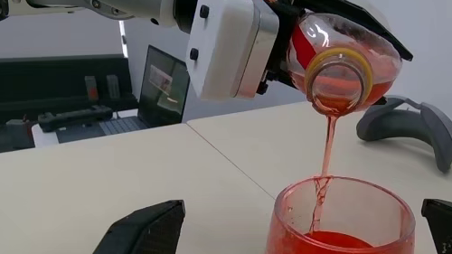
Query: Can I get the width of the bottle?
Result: Around 0.059 meters
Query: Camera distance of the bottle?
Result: Around 0.163 meters
